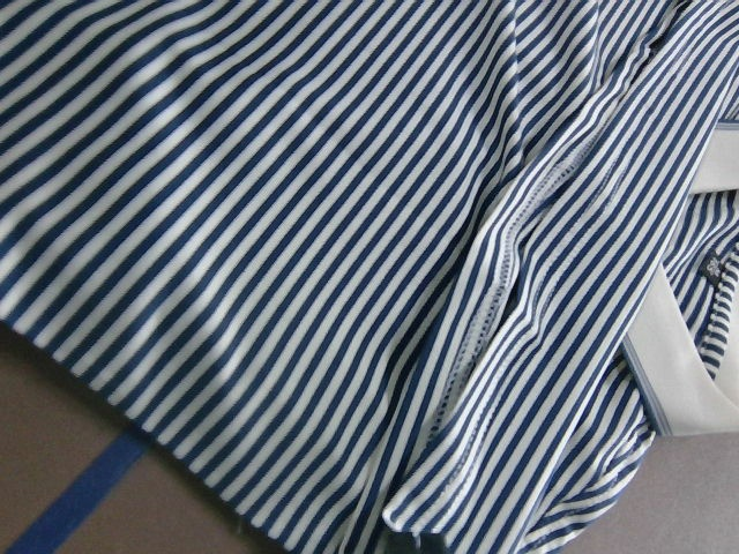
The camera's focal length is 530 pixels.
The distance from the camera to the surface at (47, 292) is 150 mm.
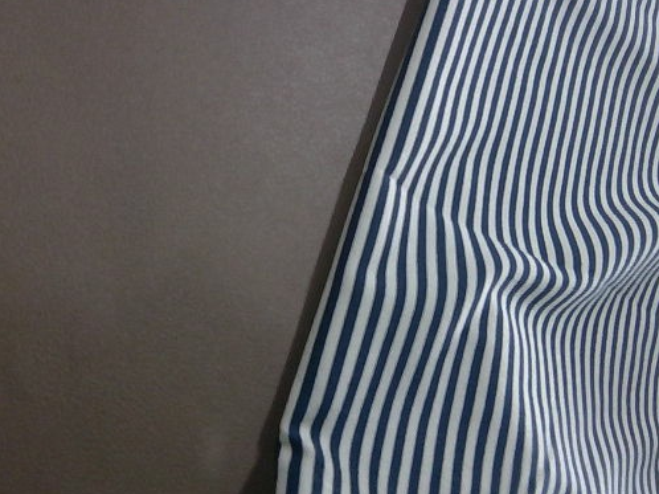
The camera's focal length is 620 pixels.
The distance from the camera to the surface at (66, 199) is 137 mm.
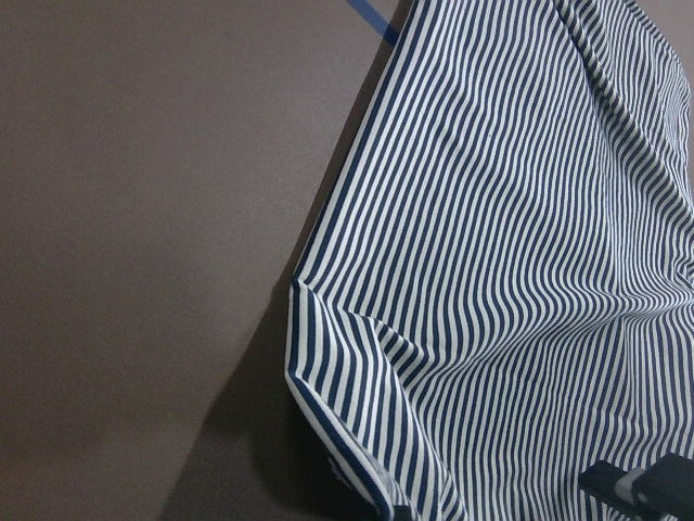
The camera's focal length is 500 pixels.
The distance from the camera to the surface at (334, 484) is 213 mm.
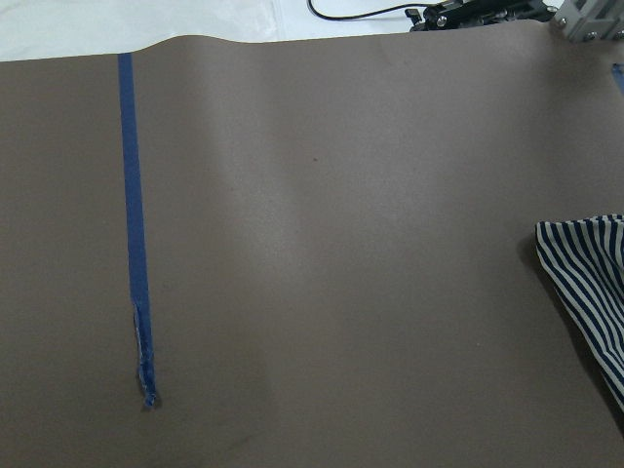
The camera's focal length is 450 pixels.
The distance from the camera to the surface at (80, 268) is 265 mm.
